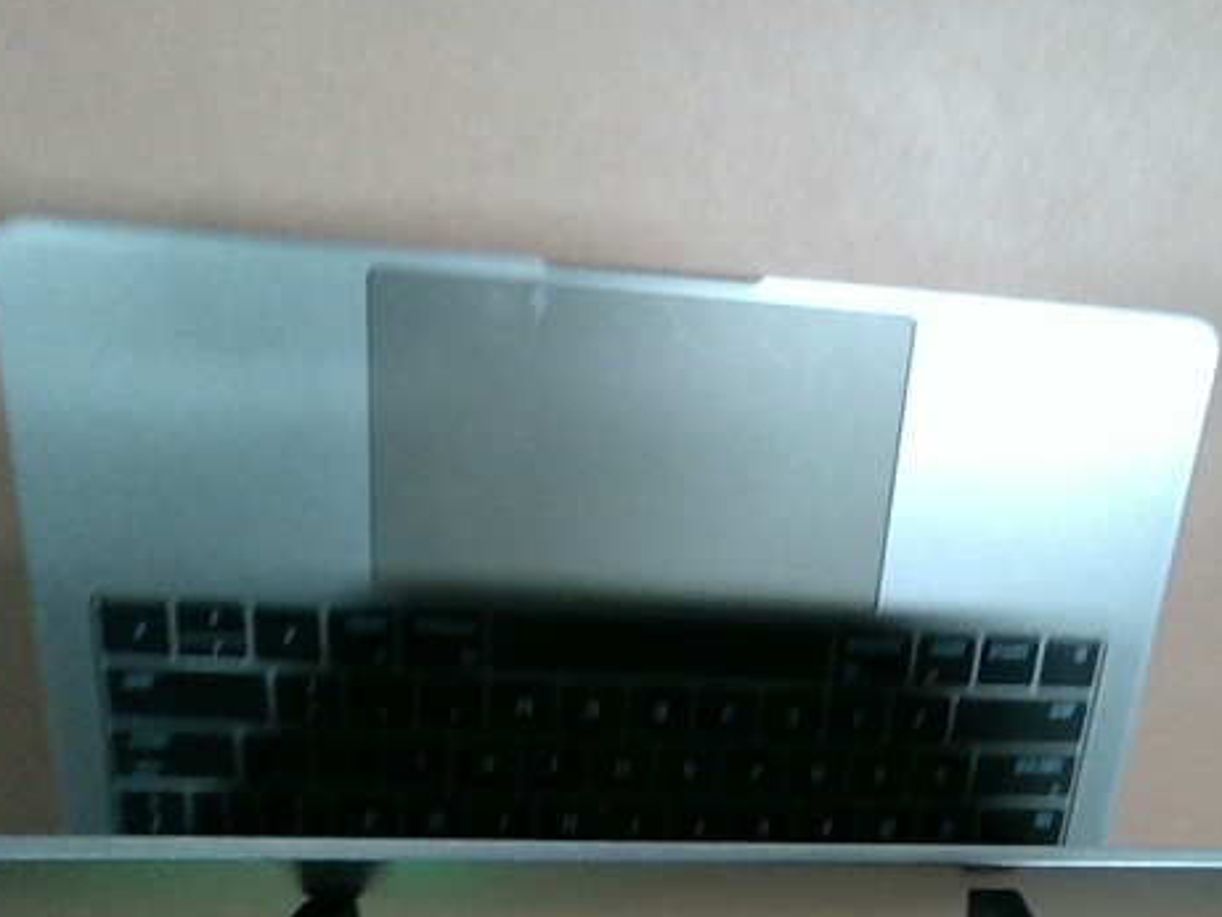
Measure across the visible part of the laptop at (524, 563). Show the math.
Physical size ≈ 30.5 cm
Edges: (21, 522), (1157, 616)
Size in pixels = sqrt((1157 - 21)^2 + (616 - 522)^2) = 1140 px
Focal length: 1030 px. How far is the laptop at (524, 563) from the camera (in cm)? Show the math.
Depth = focal length * physical size / size in pixels = 1030 * 30.5 / 1140 = 27.6 cm
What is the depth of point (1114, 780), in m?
0.31
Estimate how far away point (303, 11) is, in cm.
23.2
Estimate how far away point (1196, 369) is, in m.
0.28
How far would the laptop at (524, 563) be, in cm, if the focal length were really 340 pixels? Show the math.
Depth = focal length * physical size / size in pixels = 340 * 30.5 / 1140 = 9.1 cm
